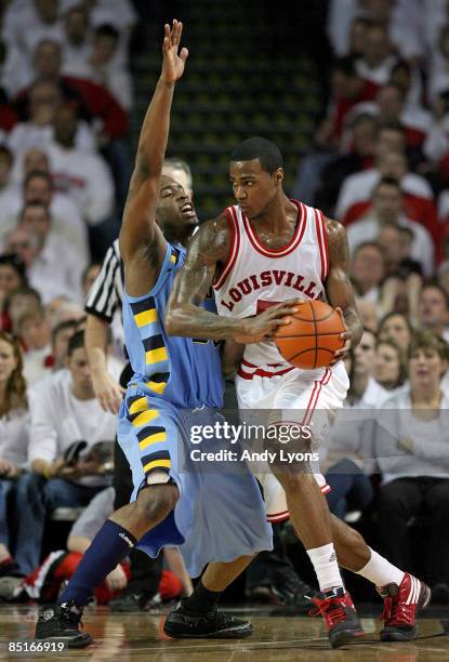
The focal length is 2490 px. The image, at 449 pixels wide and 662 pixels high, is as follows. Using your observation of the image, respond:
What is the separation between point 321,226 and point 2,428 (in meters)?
4.56

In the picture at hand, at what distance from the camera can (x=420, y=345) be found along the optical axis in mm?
13805

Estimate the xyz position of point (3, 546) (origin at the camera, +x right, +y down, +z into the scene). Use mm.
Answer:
(-1150, 1125, 12984)

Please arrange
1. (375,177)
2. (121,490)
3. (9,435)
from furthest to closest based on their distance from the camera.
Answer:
1. (375,177)
2. (9,435)
3. (121,490)

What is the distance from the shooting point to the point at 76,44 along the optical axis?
23453 mm

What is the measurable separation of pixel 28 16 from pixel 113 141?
236 centimetres

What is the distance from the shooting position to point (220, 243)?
376 inches

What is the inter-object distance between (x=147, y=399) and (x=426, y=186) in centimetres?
1141

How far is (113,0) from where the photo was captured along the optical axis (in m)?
24.3

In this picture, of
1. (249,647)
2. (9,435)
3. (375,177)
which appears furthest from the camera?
(375,177)

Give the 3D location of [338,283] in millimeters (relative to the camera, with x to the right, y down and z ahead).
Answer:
(443, -184, 9727)

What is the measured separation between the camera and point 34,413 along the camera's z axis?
1391 centimetres

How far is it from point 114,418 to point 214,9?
11630mm

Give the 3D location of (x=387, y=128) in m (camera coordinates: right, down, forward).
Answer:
(1.38, -1.71, 21.00)

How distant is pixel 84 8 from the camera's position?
23703 mm

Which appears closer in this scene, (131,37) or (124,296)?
(124,296)

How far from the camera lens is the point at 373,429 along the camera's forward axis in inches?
516

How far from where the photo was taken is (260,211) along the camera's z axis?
961 centimetres

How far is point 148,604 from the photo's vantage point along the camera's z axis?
1223cm

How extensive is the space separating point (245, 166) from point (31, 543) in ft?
13.8

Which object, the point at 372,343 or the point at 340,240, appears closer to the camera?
the point at 340,240

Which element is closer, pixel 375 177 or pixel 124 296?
pixel 124 296

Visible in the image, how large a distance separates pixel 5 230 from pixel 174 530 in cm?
1076
